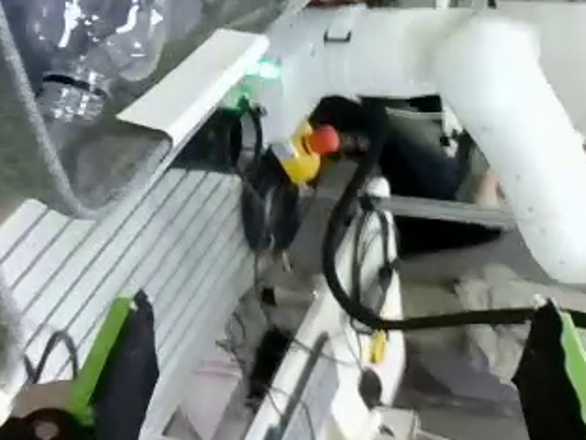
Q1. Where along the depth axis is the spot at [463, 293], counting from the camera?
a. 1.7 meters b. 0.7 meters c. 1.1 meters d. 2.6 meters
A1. d

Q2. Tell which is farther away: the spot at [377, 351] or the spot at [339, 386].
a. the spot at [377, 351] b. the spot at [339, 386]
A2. a

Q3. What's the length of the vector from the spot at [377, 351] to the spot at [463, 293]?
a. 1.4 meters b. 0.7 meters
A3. a

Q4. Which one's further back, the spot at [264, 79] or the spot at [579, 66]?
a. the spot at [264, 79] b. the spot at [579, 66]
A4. b

